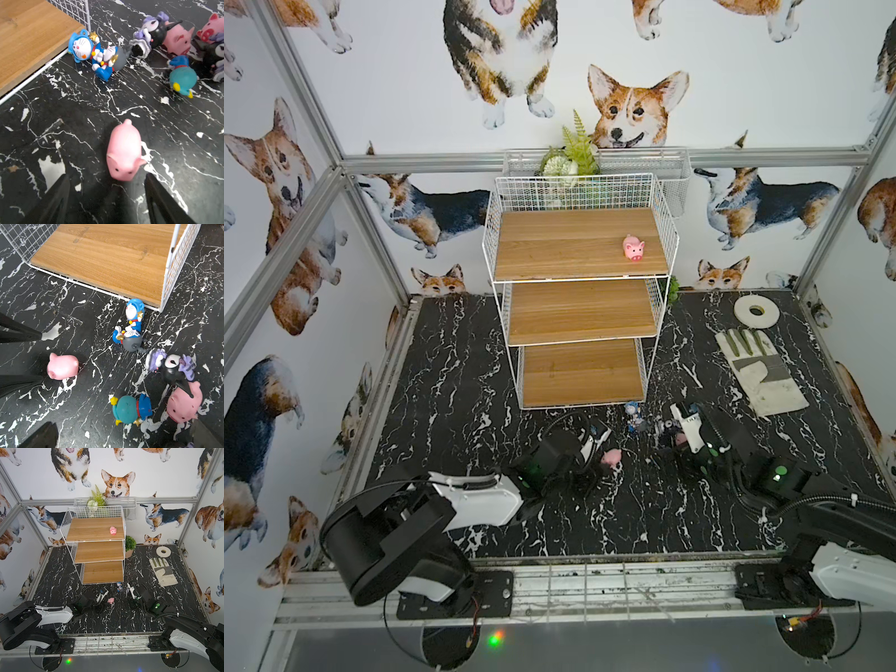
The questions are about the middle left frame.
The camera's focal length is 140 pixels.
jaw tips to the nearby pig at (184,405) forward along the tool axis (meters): 0.053
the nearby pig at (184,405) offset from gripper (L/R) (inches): right by 2.6
